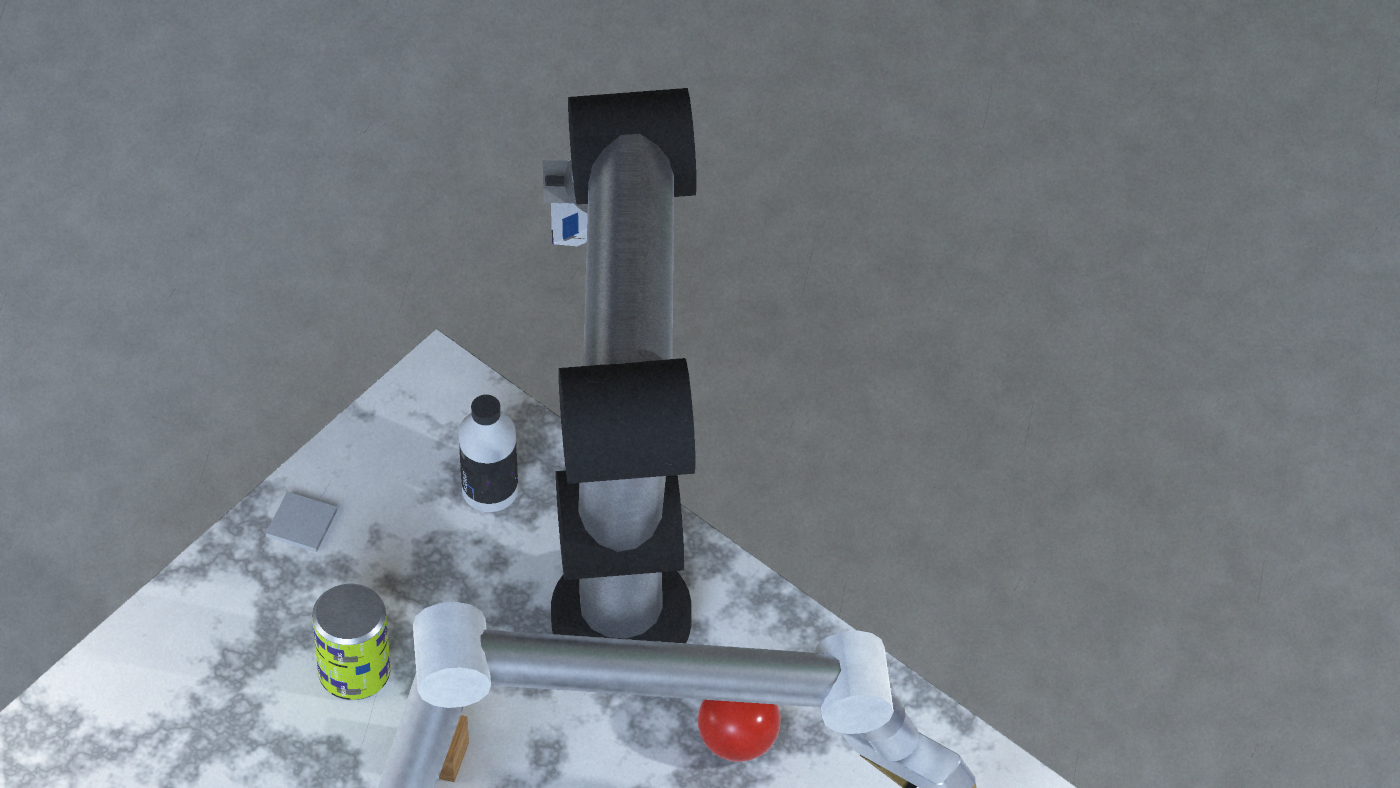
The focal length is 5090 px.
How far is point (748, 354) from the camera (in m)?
6.321
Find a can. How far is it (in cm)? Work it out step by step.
Pixel: (351, 641)
Edges: (315, 645), (387, 638)
Span in the image = √((387 − 315)² + (645 − 638)²) = 72 px
Real span ≈ 7.3 cm
Depth = focal length × real span ÷ span in the image = 5090 × 7.3 ÷ 72 = 516.1 cm
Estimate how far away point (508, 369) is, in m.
6.306
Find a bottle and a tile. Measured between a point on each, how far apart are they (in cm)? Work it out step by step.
Bottle: at (488, 456), depth ≈ 523.9 cm
Tile: at (301, 521), depth ≈ 530.3 cm
Offset across the image ≈ 20.9 cm
Depth offset = 530.3 − 523.9 = 6.4 cm
Straight-line distance = √(offset across the image² + depth offset²) = √(20.9² + 6.4²) = 21.9 cm
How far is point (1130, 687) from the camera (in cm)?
603.0
